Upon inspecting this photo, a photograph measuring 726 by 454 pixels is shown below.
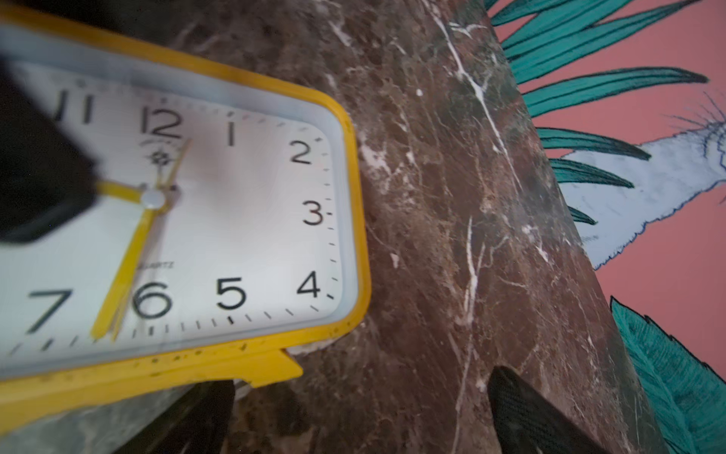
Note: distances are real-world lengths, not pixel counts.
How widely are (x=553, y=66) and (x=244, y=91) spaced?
1.137ft

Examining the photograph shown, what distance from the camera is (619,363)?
26.4 centimetres

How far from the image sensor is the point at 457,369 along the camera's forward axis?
167 mm

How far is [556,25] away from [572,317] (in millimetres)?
295

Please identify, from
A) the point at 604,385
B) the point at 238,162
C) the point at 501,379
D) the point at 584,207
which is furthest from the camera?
the point at 584,207

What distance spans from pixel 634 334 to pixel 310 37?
439 mm

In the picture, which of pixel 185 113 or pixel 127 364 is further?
pixel 185 113

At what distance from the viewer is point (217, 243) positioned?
4.65 inches

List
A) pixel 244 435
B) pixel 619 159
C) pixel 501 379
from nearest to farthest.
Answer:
pixel 501 379 → pixel 244 435 → pixel 619 159

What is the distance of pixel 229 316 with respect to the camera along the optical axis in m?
0.114

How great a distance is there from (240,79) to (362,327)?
5.58 inches

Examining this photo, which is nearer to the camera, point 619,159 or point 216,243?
point 216,243

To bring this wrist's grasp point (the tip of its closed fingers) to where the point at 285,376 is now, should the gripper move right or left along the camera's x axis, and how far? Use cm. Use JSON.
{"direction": "left", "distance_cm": 3.6}

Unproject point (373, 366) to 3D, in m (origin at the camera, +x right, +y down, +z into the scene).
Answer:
(0.008, 0.069, 0.141)

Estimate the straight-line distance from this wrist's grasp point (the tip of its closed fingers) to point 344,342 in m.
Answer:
0.042

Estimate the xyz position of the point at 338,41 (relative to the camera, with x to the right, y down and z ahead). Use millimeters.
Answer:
(-15, -130, 184)

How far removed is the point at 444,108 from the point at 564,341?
0.222 m

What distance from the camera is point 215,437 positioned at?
8.3 cm

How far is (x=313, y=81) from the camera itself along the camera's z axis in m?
0.166

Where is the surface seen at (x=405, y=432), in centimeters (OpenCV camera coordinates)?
(2.5, 10.3, 14.1)

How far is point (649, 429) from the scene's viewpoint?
0.264 m

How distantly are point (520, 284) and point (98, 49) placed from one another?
29.7cm

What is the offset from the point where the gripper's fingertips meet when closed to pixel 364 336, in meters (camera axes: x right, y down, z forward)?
(0.002, 0.003, 0.048)

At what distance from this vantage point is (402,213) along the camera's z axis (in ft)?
0.575

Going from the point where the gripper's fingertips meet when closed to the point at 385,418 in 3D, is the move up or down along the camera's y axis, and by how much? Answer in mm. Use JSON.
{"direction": "down", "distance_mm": 43}

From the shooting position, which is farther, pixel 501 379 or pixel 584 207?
pixel 584 207

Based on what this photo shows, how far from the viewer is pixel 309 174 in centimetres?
14.8
